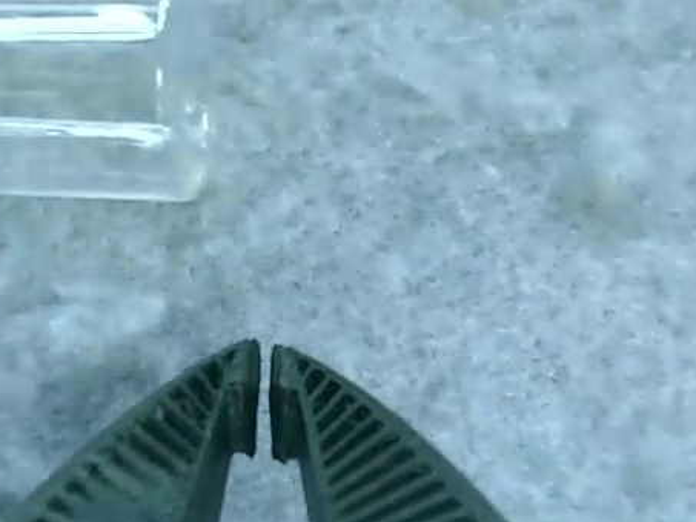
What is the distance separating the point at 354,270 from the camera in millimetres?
143

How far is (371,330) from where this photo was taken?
0.142 meters

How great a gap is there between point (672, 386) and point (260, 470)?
82 millimetres

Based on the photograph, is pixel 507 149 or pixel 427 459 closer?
pixel 427 459

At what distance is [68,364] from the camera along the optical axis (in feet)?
0.460

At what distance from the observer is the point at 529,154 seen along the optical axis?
0.482 feet

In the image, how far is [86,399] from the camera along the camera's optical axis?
13.9 centimetres

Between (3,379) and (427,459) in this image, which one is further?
(3,379)

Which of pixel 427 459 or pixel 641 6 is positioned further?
pixel 641 6

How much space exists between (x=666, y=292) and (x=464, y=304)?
4.0 centimetres

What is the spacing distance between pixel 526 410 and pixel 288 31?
0.094 meters

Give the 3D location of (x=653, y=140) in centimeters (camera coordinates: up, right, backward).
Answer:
(2.5, 6.4, -14.8)

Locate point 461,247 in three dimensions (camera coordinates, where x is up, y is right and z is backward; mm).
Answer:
(3, 23, -144)

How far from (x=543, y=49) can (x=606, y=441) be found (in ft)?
0.267

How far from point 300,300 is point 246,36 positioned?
0.060m

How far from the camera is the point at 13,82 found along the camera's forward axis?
5.83 inches

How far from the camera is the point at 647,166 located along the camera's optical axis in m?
0.147

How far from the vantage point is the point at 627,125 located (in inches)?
5.82

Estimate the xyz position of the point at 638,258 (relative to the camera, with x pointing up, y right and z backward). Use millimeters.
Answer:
(1, 59, -144)

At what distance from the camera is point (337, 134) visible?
148 mm

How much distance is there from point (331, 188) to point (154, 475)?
72 mm
